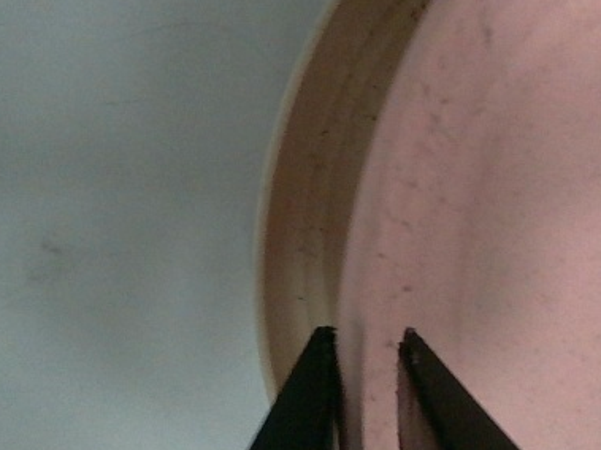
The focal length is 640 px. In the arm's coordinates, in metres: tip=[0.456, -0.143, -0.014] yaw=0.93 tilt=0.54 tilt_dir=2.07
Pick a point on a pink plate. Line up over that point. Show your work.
Pink plate: at (579, 209)
Spot straight below the gripper: (351, 332)
Offset right in the picture ≈ 0.053 m
Offset up in the picture ≈ 0.019 m
Picture right, in the arm's axes = (cos(yaw), sin(yaw)) = (cos(0.93), sin(0.93)) = (0.598, 0.802)
Picture up, in the arm's axes = (-sin(yaw), cos(yaw)) = (-0.802, 0.598)
Move = offset right × picture right + offset up × picture up = 0.053 × (0.598, 0.802) + 0.019 × (-0.802, 0.598) = (0.016, 0.054) m
Goal = tip + move = (0.456, -0.143) + (0.016, 0.054) = (0.472, -0.089) m
Distance to move = √(0.016² + 0.054²) = 0.056 m
Already lined up (within 0.02 m)? 0.056 ≥ 0.02, so no
